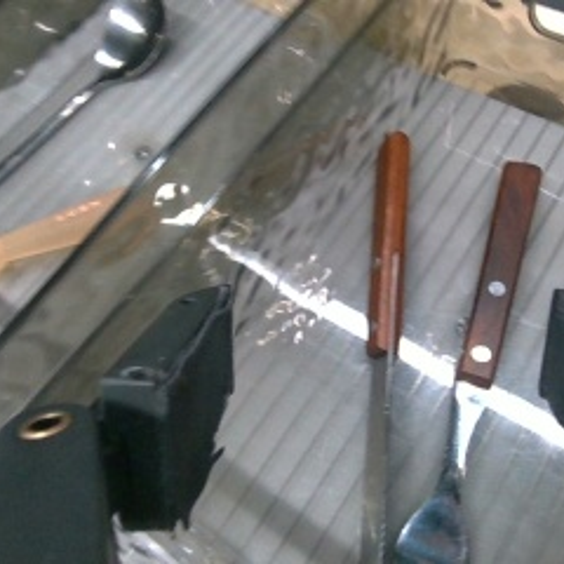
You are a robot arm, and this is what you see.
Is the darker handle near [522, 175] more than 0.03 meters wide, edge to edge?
no
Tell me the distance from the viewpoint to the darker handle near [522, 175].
21.2 centimeters
